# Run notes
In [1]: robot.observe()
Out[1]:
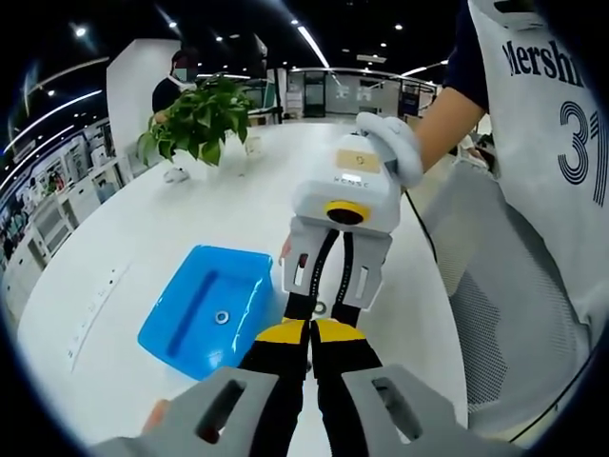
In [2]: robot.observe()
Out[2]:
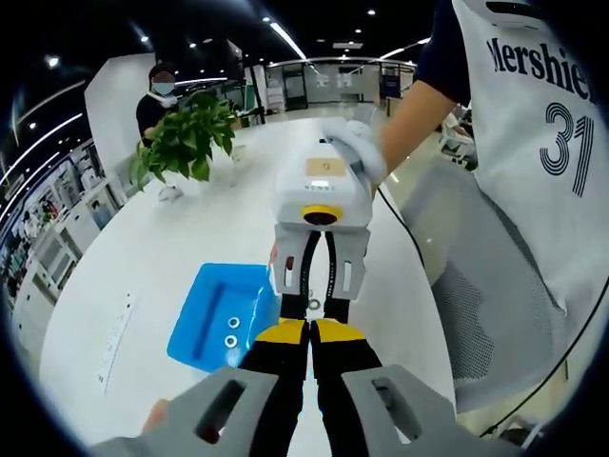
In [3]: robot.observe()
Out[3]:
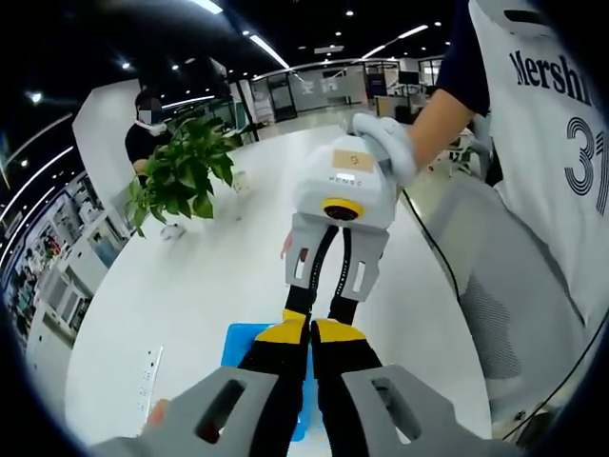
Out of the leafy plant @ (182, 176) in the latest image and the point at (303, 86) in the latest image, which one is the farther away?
point at (303, 86) in the latest image
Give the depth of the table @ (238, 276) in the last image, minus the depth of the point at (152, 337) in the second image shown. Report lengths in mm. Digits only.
181
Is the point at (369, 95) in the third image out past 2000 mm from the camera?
Yes
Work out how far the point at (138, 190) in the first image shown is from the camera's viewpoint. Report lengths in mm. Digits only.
583
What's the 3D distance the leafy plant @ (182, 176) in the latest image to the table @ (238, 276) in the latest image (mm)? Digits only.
274
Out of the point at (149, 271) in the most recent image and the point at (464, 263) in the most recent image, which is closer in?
point at (464, 263) in the most recent image
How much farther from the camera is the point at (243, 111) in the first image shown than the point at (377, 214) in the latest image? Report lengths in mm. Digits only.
354
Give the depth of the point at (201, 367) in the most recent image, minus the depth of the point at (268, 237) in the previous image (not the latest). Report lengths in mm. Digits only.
-161
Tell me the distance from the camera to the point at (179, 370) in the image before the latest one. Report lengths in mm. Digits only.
195
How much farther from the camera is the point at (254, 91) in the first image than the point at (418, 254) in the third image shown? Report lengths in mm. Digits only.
4160
